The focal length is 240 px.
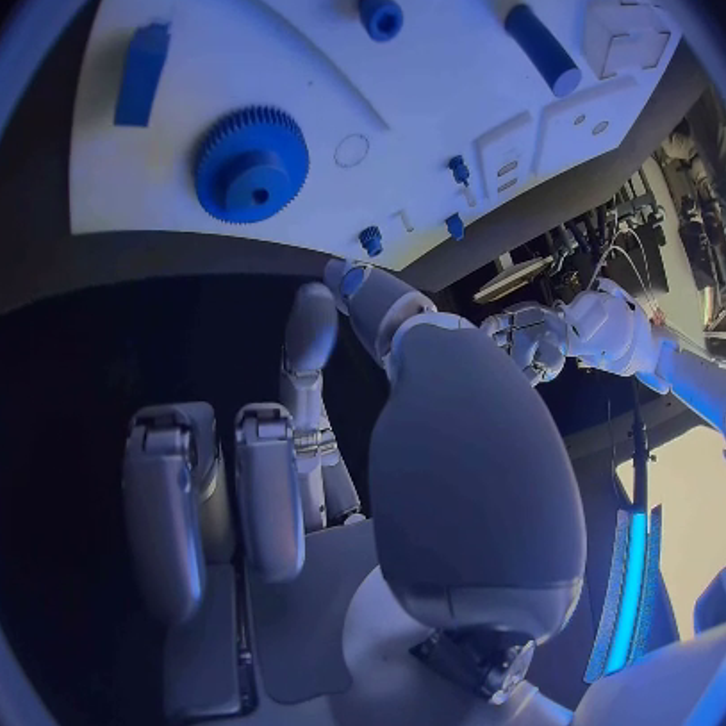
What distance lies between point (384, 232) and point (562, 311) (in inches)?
11.02

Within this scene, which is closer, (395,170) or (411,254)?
(395,170)

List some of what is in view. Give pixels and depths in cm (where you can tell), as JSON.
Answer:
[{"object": "gear", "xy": [252, 161], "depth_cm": 9.2}, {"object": "block", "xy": [143, 72]}]

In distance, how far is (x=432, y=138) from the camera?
0.473 ft

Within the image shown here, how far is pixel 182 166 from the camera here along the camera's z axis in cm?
8.8

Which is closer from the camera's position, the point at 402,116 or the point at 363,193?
the point at 402,116

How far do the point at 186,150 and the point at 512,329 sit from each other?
15.95 inches

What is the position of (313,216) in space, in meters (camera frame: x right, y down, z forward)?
(-0.041, -0.097, 0.184)

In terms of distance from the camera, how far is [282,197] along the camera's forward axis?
11.8 cm

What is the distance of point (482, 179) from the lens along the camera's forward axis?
0.209 m

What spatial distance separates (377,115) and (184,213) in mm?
123

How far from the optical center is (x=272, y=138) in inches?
3.59

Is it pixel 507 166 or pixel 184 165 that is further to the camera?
pixel 507 166

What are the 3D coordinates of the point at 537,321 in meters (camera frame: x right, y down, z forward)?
(0.265, -0.054, 0.308)

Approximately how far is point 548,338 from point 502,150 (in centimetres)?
24.1

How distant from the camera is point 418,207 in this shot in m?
0.235

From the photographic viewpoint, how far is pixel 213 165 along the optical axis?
0.086 metres

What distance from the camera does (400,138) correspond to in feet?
0.448
